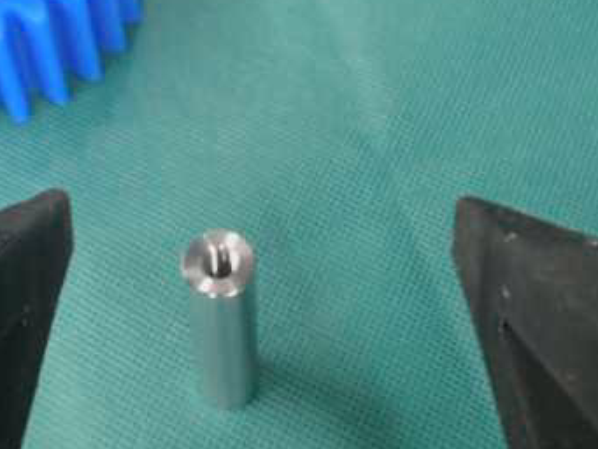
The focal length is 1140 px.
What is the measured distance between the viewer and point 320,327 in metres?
0.22

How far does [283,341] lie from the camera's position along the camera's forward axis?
223 mm

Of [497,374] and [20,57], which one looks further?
[20,57]

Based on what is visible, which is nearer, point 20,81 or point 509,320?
point 509,320

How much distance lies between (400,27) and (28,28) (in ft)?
0.28

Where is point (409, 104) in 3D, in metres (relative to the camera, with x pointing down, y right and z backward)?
(-0.027, 0.024, -0.253)

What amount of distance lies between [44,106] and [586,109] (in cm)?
12.0

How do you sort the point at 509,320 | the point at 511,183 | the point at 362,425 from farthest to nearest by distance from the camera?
1. the point at 511,183
2. the point at 362,425
3. the point at 509,320

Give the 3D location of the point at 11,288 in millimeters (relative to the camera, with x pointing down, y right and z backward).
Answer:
(7, -32, -126)

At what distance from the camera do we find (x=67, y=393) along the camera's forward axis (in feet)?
0.71

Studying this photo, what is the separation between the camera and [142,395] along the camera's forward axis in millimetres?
217

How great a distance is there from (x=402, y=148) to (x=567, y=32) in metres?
0.05

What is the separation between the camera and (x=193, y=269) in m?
0.18

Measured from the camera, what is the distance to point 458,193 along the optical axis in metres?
0.24

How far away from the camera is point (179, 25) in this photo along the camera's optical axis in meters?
0.26

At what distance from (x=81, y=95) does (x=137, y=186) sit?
28 mm

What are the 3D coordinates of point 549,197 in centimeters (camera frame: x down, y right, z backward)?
(-0.6, 5.3, -24.1)

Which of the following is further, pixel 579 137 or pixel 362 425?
pixel 579 137

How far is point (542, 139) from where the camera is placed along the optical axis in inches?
9.79

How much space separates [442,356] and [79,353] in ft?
0.23

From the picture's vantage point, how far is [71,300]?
22.7 cm

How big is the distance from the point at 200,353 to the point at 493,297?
0.07 meters

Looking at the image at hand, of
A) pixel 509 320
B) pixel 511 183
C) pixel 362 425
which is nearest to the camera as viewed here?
pixel 509 320
